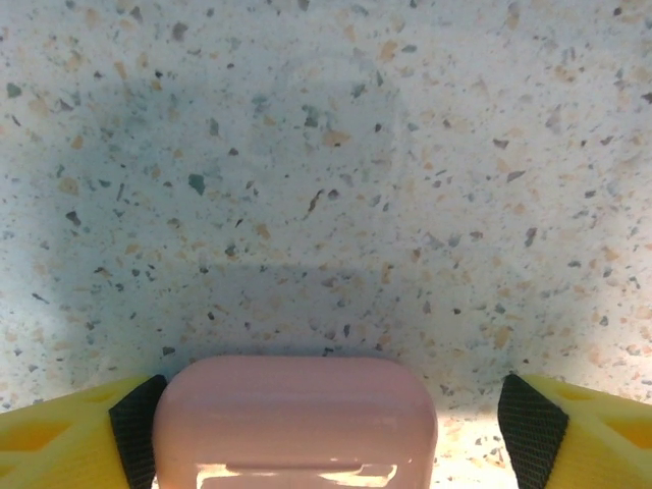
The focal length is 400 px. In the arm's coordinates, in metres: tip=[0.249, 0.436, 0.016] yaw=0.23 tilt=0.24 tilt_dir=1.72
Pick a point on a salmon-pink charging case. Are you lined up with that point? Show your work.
Salmon-pink charging case: at (242, 422)
Spot straight below the gripper: (333, 396)
Error right in the image ≈ -0.018 m
Error up in the image ≈ 0.005 m (measured in the arm's xy plane; from this camera angle, the point appears below the landing spot)
Image right, in the arm's axes = (cos(yaw), sin(yaw)) = (cos(0.23), sin(0.23)) = (0.974, 0.228)
Image up, in the arm's axes = (-sin(yaw), cos(yaw)) = (-0.228, 0.974)
Move = error right × image right + error up × image up = -0.018 × (0.974, 0.228) + 0.005 × (-0.228, 0.974) = (-0.019, 0.001) m
New position = tip + move = (0.249, 0.436) + (-0.019, 0.001) = (0.230, 0.437) m
Distance to move = √((-0.019)² + 0.001²) = 0.019 m
Lined up (within 0.02 m)? 0.019 < 0.02, so yes
